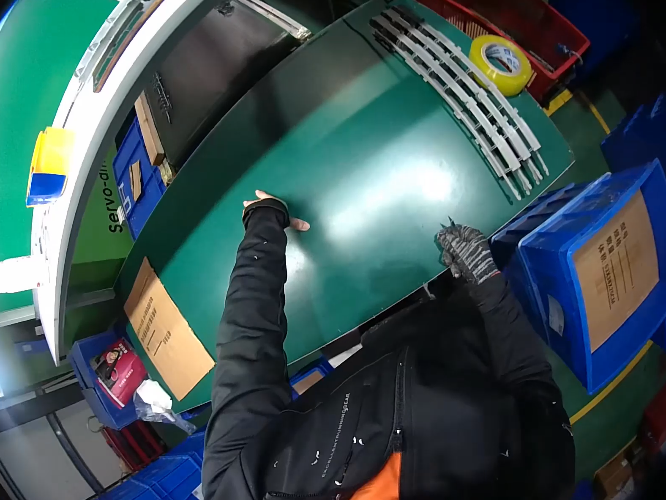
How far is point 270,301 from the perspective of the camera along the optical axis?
13.34 inches

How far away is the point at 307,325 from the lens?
0.534 meters

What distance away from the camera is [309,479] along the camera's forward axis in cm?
15.6

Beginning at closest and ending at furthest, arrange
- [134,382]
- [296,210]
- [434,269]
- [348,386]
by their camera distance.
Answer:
[348,386] → [434,269] → [296,210] → [134,382]

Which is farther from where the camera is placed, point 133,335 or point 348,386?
point 133,335

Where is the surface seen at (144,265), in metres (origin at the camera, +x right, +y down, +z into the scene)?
(-0.618, 0.046, 0.687)

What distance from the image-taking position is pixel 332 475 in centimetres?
15.4

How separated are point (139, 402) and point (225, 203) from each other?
116.1 cm

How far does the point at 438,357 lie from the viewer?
0.278 m

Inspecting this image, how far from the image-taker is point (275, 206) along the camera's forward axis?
411mm

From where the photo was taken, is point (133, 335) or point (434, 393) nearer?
point (434, 393)

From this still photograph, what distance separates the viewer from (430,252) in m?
0.451

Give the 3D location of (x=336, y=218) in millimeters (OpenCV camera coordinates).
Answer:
(7, -62, 505)

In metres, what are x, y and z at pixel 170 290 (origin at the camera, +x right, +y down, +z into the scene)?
(-0.481, 0.117, 0.654)

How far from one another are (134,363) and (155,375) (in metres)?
0.117

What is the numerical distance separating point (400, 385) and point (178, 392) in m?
0.859

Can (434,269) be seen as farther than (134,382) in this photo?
No

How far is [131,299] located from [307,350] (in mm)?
711

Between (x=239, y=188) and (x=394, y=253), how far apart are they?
1.202ft

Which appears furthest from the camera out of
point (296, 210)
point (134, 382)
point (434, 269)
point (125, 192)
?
point (125, 192)

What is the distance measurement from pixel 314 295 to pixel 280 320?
18.5 cm

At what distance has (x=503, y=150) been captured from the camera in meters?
0.349

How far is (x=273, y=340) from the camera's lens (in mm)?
313
